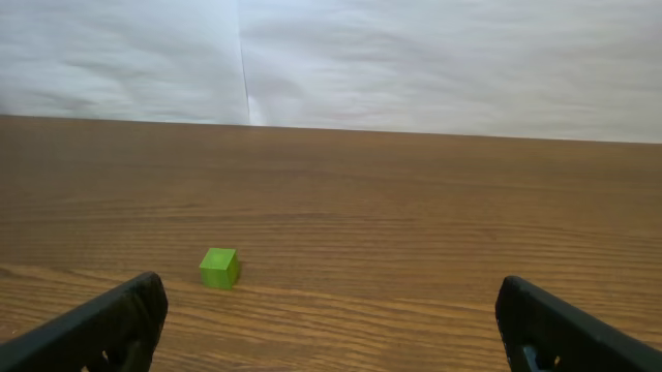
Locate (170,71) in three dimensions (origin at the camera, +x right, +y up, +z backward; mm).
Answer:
(-295, 216, -614)

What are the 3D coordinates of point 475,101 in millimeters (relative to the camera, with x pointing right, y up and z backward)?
(249, 152, -581)

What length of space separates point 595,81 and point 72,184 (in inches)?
31.99

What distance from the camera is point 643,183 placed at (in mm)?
477

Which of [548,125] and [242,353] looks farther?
[548,125]

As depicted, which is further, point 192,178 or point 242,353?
point 192,178

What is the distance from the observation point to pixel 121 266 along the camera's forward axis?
342mm

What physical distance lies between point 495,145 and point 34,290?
25.39 inches

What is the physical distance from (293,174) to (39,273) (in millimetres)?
305

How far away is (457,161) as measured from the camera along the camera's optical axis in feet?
1.735

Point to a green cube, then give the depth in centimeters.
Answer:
(220, 268), 30.5 centimeters

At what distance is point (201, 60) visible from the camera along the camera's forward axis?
596mm

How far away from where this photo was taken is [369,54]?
1.832 ft

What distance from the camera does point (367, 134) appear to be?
61.4 centimetres

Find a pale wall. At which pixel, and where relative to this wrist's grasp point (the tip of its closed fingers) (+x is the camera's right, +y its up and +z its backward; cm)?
[414,62], offset (13.7, 24.0, -46.0)

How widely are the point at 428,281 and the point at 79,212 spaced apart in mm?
422

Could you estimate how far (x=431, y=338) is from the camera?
27.5cm

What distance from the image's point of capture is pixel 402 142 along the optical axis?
1.935 ft

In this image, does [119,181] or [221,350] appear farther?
[119,181]
